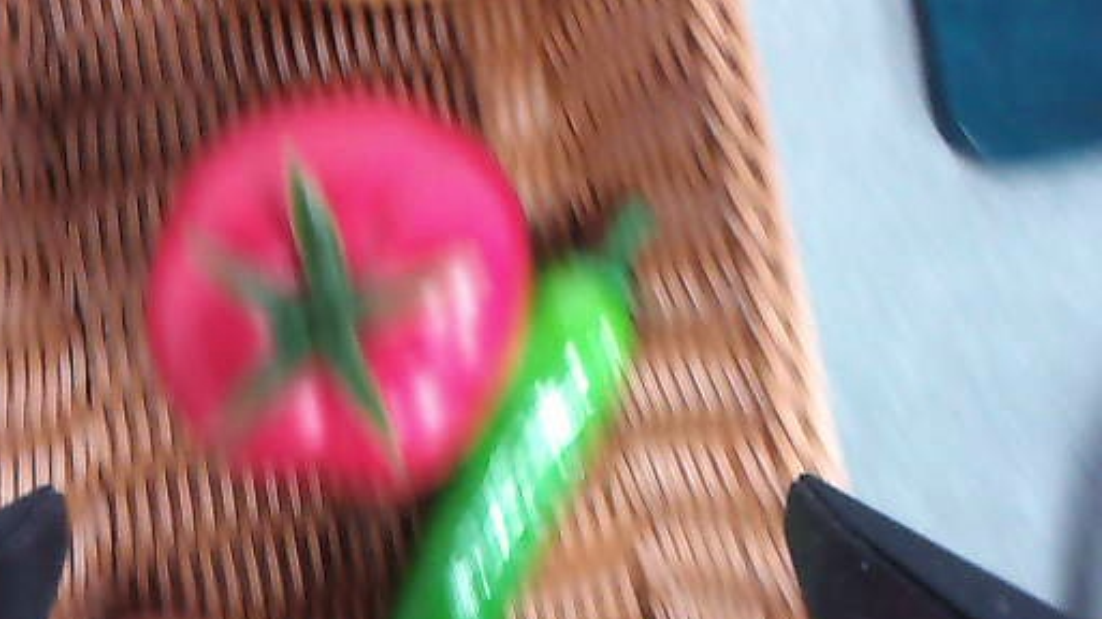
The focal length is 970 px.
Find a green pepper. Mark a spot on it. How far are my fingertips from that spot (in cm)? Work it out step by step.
Where the fingertips would meet: at (438, 508), depth ~ 12.3 cm
Green pepper: at (493, 521), depth ~ 22.5 cm
Ahead = object depth - fingertip depth = 22.5 - 12.3 = 10.2 cm
Right of the fingertips ~ 1.3 cm
Down from the fingertips ~ 2.7 cm
Total distance = sqrt(ahead**2 + right**2 + down**2) = sqrt(10.2**2 + 1.3**2 + 2.7**2) = 10.6 cm
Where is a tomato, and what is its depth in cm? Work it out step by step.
Pixel: (340, 289)
Edge pixels: (293, 472), (391, 98)
Size in pixels = sqrt((391 - 293)**2 + (472 - 98)**2) = 387 px
Physical size ~ 7.6 cm
Depth = focal length * physical size / size in pixels = 970 * 7.6 / 387 = 19.0 cm
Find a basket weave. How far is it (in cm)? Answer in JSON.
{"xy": [11, 48], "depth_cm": 24.3}
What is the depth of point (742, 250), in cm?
20.7
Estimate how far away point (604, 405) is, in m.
0.228
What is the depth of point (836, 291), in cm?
27.1
